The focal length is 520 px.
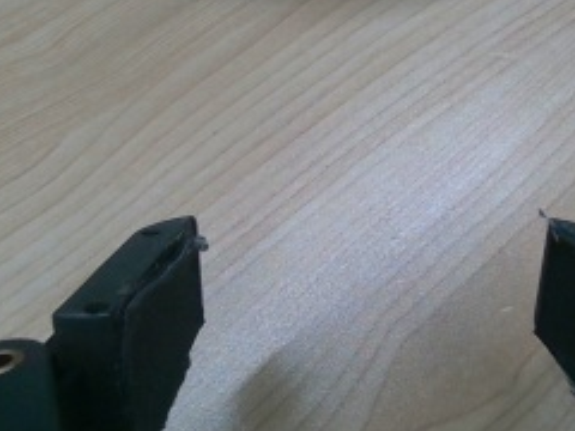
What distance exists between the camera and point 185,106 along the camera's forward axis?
0.557 feet

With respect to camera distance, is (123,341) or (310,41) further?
(310,41)

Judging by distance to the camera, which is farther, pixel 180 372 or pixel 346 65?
pixel 346 65

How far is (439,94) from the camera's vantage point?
0.508 feet

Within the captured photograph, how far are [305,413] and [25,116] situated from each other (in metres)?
0.136

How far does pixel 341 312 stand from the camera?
0.123m

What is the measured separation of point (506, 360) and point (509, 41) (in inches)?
4.08

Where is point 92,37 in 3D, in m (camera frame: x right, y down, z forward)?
(-0.072, -0.066, 0.197)

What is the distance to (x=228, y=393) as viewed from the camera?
0.117m

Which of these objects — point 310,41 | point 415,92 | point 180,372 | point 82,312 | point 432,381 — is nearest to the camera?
point 82,312

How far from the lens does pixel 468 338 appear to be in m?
0.114

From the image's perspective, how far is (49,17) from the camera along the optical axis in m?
0.208

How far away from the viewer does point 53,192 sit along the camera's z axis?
0.158 m

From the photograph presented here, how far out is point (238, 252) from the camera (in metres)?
0.137

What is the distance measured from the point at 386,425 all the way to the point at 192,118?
107 millimetres

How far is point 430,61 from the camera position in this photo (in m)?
0.163

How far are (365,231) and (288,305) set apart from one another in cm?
2.8

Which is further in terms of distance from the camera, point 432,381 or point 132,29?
point 132,29

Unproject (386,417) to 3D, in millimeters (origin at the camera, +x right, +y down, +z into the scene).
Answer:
(21, 43, 109)

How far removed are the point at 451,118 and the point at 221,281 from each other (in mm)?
80

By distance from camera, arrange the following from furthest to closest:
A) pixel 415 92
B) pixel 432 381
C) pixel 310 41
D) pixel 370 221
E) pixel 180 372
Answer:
1. pixel 310 41
2. pixel 415 92
3. pixel 370 221
4. pixel 432 381
5. pixel 180 372

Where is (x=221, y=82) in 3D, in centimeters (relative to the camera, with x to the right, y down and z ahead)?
(-2.1, -4.4, 17.3)

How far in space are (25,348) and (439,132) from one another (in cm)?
11.7
